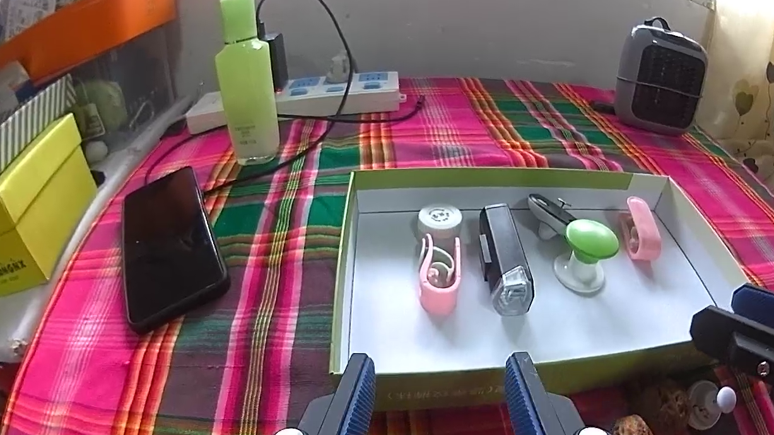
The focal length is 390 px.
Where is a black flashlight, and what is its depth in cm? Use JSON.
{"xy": [503, 259], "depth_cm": 20.0}
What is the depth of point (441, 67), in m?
0.556
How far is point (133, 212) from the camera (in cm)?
24.0
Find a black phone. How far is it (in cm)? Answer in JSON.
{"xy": [171, 246], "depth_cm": 22.0}
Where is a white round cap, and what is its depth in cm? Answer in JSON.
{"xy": [439, 222], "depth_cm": 22.9}
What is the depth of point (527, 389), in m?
0.097
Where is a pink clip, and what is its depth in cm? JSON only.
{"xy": [439, 278], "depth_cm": 20.9}
